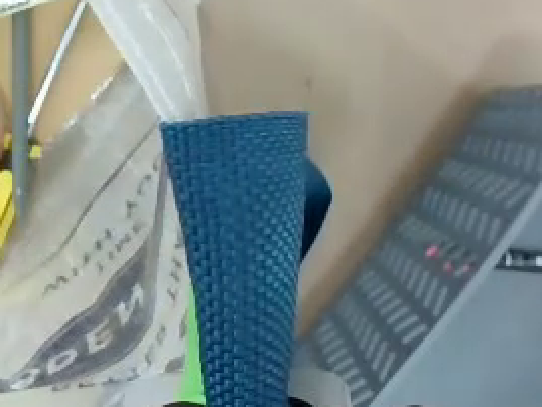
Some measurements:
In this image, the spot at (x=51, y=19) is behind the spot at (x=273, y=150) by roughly 249 millimetres.
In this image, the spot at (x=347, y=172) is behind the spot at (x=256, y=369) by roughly 287 millimetres.
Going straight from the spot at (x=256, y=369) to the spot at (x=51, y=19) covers 283 millimetres.
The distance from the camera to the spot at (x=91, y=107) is 359 millimetres.
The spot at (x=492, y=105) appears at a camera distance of 377 millimetres.
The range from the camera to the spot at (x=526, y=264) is 410 millimetres.
